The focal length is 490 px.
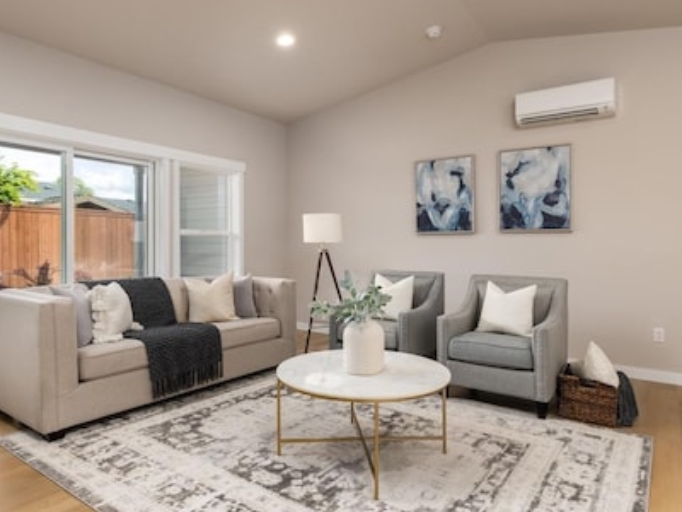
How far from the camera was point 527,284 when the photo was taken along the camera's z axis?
3602mm

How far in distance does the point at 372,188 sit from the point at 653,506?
3.86 m

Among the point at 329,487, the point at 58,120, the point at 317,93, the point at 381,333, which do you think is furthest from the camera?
the point at 317,93

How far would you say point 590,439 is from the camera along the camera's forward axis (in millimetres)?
2749

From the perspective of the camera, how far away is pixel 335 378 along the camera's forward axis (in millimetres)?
2436

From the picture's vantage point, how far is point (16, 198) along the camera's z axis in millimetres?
3684

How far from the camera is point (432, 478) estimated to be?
7.42ft

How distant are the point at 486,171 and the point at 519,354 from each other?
212 centimetres

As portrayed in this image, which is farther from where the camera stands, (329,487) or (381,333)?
(381,333)

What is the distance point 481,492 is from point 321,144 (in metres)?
4.39

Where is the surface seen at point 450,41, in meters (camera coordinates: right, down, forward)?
(0.99, -1.95, 4.44)

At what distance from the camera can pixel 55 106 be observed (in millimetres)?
3770

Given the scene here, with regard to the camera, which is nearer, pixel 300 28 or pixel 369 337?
pixel 369 337

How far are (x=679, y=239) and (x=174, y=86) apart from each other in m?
4.55

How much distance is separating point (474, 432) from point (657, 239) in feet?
7.67

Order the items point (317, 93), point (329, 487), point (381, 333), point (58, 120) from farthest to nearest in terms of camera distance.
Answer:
point (317, 93)
point (58, 120)
point (381, 333)
point (329, 487)

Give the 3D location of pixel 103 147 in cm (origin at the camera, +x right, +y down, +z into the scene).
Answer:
(-206, -94, 411)

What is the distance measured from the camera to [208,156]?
504 cm

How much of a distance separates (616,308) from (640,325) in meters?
0.21

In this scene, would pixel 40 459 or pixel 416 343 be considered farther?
pixel 416 343

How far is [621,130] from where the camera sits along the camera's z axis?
4.02 metres

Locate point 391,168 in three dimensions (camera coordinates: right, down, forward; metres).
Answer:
(0.53, -0.95, 5.23)

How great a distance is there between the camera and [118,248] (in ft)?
14.5
